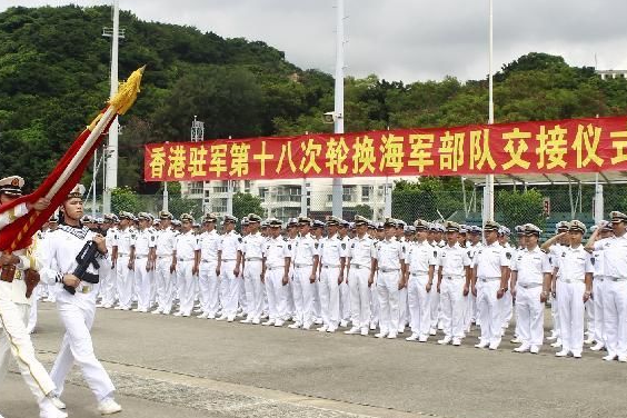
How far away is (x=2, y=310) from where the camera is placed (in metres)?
7.59

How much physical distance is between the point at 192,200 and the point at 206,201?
2.61ft

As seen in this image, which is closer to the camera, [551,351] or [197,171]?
[551,351]

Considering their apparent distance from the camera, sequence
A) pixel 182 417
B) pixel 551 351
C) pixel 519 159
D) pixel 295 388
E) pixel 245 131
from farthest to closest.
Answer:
1. pixel 245 131
2. pixel 519 159
3. pixel 551 351
4. pixel 295 388
5. pixel 182 417

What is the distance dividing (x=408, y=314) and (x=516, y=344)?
245 cm

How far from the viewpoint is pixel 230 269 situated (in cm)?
1795

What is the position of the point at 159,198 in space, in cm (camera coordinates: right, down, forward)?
(-430, -29, 2546)

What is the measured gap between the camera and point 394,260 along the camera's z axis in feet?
49.6

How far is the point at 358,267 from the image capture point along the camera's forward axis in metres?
15.5

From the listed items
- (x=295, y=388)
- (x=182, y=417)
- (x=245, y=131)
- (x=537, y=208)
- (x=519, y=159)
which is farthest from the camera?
(x=245, y=131)

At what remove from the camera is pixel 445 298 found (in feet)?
49.3

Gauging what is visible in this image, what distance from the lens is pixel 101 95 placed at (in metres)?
69.4

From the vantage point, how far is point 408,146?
18311mm

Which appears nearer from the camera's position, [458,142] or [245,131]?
[458,142]

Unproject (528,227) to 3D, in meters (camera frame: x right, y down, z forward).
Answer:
(3.16, 0.27, 13.72)

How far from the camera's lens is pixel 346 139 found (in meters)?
19.5

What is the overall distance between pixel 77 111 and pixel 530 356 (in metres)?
59.3

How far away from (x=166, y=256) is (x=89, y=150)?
12.0m

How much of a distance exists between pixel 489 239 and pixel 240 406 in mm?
6467

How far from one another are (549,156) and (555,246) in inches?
131

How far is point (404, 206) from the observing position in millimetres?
21084

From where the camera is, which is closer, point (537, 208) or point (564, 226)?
point (564, 226)

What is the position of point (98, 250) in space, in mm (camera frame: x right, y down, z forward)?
(-1908, 370, 8066)
